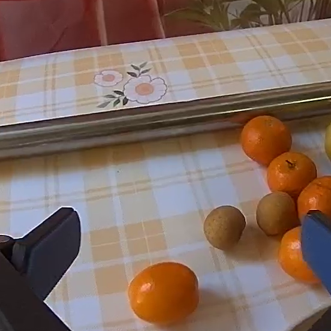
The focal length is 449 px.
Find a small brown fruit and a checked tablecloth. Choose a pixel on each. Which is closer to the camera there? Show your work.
Small brown fruit: at (224, 226), depth ≈ 27.0 cm
Checked tablecloth: at (53, 184), depth ≈ 31.6 cm
Compare the depths: 27.0 < 31.6
Answer: small brown fruit
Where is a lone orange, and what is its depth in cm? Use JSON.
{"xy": [162, 291], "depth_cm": 22.5}
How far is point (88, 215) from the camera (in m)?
0.297
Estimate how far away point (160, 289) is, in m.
0.226
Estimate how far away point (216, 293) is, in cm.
25.4
